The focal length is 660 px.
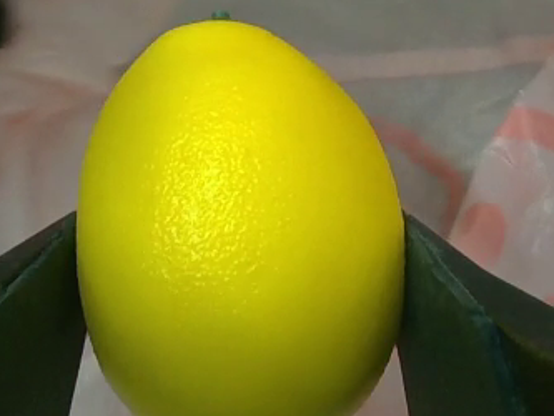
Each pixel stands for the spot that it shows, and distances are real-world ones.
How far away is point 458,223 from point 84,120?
0.491 ft

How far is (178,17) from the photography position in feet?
0.84

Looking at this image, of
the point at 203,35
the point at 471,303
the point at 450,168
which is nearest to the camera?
the point at 471,303

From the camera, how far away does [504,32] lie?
24.6 centimetres

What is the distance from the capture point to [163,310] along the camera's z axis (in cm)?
10.3

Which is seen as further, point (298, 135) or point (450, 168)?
point (450, 168)

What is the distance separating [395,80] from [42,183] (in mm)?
144

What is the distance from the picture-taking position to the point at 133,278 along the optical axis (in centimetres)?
10.5

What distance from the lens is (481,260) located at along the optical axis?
242 millimetres

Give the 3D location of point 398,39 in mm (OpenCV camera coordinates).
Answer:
(47, -65, 248)

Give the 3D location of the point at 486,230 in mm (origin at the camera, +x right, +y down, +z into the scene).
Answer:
(77, 8, 242)

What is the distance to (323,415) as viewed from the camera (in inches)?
4.43

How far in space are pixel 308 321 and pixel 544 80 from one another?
18.1 cm

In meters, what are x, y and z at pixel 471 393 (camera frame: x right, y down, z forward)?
(0.026, 0.024, 0.089)

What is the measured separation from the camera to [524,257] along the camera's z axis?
0.792 ft

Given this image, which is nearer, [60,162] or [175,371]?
[175,371]

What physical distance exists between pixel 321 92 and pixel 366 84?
0.437 ft

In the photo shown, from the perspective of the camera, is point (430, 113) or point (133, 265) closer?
point (133, 265)

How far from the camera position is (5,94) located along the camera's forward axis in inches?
10.02

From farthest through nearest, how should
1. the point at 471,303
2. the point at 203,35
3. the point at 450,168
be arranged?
the point at 450,168 → the point at 203,35 → the point at 471,303

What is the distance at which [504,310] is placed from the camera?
9.2 cm

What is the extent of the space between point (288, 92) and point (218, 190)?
2.4 centimetres

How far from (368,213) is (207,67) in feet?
0.13
